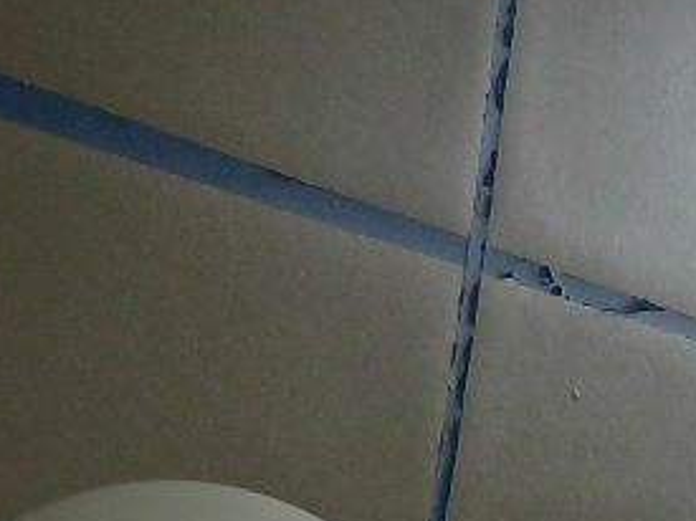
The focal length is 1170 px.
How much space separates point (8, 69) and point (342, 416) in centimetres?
14.9

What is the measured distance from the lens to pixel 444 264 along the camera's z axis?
1.303 feet

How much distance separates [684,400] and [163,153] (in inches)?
12.51

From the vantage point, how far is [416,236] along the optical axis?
0.39 metres

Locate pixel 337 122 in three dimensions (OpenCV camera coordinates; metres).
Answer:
(-0.003, -0.041, 0.356)

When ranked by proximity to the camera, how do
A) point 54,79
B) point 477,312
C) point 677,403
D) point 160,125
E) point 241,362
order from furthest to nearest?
point 677,403
point 477,312
point 241,362
point 160,125
point 54,79

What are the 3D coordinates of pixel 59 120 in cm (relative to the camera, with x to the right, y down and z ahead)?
(-6.9, -3.3, 28.4)

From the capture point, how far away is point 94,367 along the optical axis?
0.965 feet

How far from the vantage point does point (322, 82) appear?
35.0cm

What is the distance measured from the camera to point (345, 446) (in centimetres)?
36.4

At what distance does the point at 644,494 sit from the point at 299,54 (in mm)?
273

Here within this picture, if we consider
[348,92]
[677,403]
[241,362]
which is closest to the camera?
[241,362]

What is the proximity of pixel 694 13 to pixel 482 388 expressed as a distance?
0.22 m

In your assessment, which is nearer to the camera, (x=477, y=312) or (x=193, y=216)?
(x=193, y=216)

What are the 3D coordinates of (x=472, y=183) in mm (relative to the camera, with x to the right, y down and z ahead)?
(43, -27, 406)

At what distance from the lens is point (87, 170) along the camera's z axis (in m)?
0.29

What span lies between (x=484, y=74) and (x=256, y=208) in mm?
118

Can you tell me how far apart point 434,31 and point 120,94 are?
0.13 m

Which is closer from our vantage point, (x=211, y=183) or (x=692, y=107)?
(x=211, y=183)

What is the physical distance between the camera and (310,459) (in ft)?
1.16

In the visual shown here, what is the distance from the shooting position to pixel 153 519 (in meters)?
0.14

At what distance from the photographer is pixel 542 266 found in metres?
0.44

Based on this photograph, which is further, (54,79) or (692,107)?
(692,107)
